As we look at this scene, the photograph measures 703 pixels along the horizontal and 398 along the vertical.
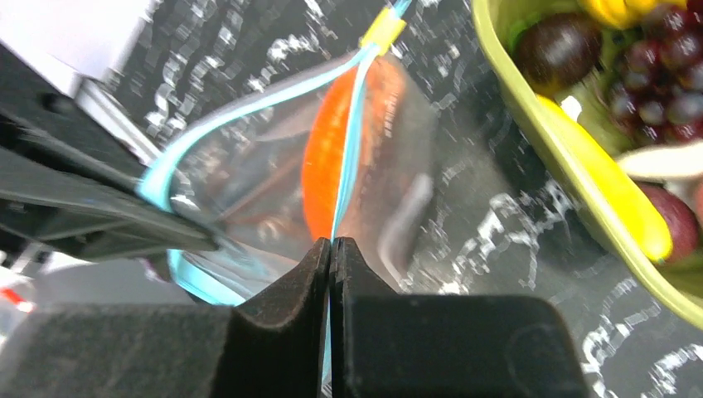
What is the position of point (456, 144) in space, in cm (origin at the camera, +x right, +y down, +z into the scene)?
(10.7, -5.9, 36.7)

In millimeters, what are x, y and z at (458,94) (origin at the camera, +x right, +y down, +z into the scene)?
(110, -110, 367)

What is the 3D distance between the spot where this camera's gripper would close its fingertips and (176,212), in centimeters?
6.7

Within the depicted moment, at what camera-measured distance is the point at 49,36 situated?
50.9cm

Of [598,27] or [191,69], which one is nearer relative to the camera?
[598,27]

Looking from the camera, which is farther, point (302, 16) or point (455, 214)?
point (302, 16)

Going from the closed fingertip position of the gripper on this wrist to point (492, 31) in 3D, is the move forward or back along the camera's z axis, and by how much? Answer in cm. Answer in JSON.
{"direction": "forward", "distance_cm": 4.8}

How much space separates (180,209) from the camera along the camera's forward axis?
0.489ft

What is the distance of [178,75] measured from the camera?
50.9 cm

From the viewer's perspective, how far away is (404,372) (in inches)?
1.19

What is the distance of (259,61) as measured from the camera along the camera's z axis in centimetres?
45.8

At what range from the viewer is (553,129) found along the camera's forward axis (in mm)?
185

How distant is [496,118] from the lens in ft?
1.161

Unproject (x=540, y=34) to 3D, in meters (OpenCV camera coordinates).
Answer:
(0.142, -0.127, 0.268)

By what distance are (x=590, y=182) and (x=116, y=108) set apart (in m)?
0.633

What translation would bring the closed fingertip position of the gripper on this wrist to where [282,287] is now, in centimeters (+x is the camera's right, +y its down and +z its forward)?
(-0.9, 0.4, -6.0)

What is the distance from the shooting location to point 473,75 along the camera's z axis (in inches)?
14.25

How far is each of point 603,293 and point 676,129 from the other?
152mm

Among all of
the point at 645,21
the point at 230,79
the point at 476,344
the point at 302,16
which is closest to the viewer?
the point at 476,344

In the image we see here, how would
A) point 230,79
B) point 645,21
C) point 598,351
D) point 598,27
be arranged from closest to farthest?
point 645,21
point 598,27
point 598,351
point 230,79

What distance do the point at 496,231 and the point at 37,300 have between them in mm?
750

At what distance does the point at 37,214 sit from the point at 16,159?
3.6 cm

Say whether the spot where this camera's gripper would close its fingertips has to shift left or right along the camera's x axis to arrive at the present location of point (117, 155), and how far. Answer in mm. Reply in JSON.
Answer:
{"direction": "left", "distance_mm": 85}

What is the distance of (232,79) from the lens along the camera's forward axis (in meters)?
0.474

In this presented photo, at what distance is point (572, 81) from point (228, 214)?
0.900 feet

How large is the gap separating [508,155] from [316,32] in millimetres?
263

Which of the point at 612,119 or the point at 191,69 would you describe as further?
the point at 191,69
